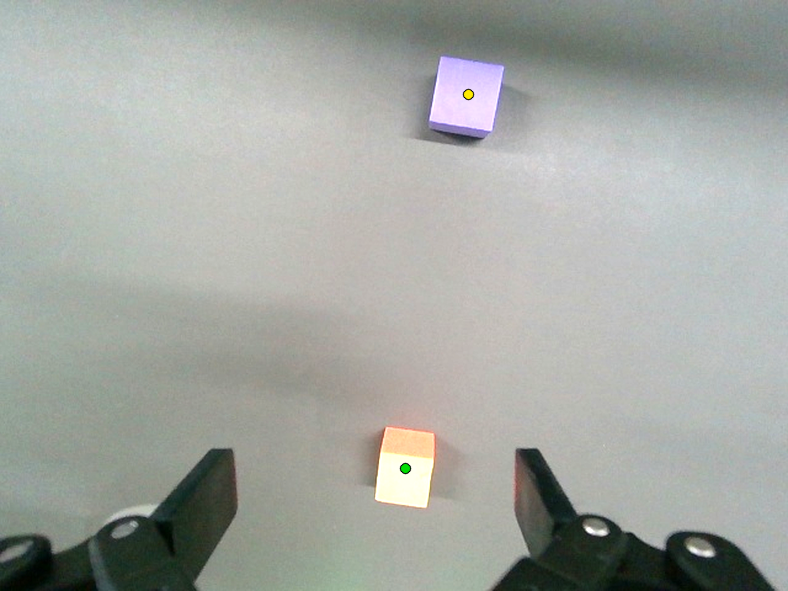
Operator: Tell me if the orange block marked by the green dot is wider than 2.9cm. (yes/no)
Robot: yes
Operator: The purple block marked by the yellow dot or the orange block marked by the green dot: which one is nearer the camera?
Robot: purple block
